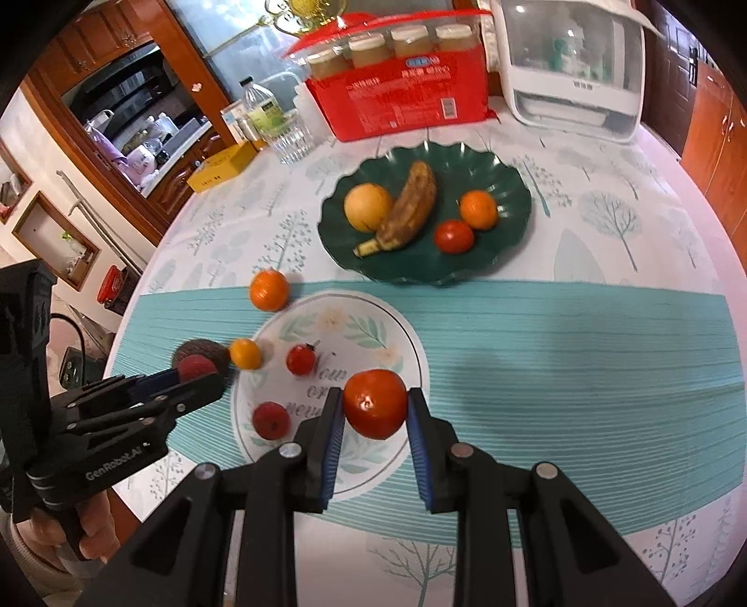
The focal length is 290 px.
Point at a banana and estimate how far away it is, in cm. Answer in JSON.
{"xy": [408, 215], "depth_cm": 26.4}
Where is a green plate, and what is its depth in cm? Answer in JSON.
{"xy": [462, 169], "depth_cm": 31.5}
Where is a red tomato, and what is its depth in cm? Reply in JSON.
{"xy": [455, 236], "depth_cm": 24.9}
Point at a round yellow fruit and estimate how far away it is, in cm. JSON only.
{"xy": [369, 203], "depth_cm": 27.7}
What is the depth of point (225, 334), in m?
0.317
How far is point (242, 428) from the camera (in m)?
0.252
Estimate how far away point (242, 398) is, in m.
0.268
